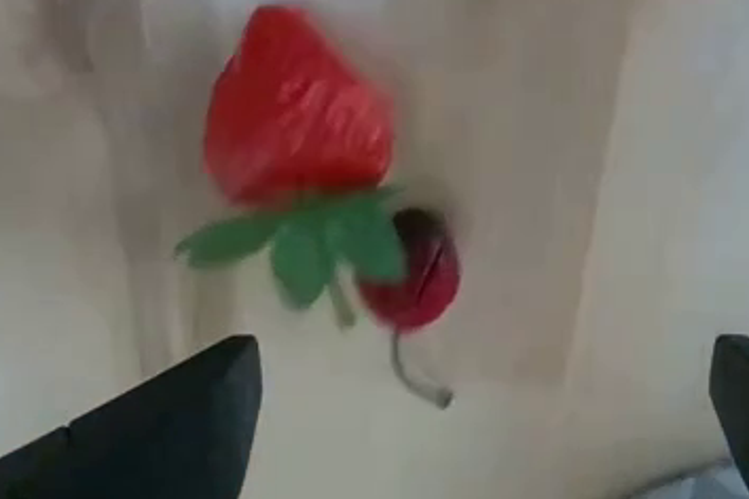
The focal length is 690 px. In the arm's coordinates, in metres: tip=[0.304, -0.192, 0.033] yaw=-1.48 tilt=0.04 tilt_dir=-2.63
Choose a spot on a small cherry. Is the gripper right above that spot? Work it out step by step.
Small cherry: pixel (409, 280)
Where the gripper would land: (487, 260)
Gap right in the image ~ -0.016 m
Gap up in the image ~ 0.000 m
Image right, in the arm's axes = (cos(yaw), sin(yaw)) = (cos(-1.48), sin(-1.48)) = (0.091, -0.996)
Image up, in the arm's axes = (-sin(yaw), cos(yaw)) = (0.996, 0.091)
Move = gap right * image right + gap up * image up = -0.016 * (0.091, -0.996) + 0.000 * (0.996, 0.091) = (-0.001, 0.016) m
Target = tip + move = (0.304, -0.192) + (-0.001, 0.016) = (0.303, -0.176) m
Distance to move = sqrt((-0.001)**2 + 0.016**2) = 0.016 m
Lined up (within 0.02 m)? 0.016 < 0.02, so yes
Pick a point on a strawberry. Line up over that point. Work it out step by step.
Strawberry: pixel (299, 119)
Where the gripper would land: (487, 260)
Gap right in the image ~ -0.033 m
Gap up in the image ~ 0.035 m
Image right, in the arm's axes = (cos(yaw), sin(yaw)) = (cos(-1.48), sin(-1.48)) = (0.091, -0.996)
Image up, in the arm's axes = (-sin(yaw), cos(yaw)) = (0.996, 0.091)
Move = gap right * image right + gap up * image up = -0.033 * (0.091, -0.996) + 0.035 * (0.996, 0.091) = (0.032, 0.036) m
Target = tip + move = (0.304, -0.192) + (0.032, 0.036) = (0.336, -0.156) m
Distance to move = sqrt(0.032**2 + 0.036**2) = 0.048 m
Lined up before moving (within 0.02 m)? 0.048 >= 0.02, so no
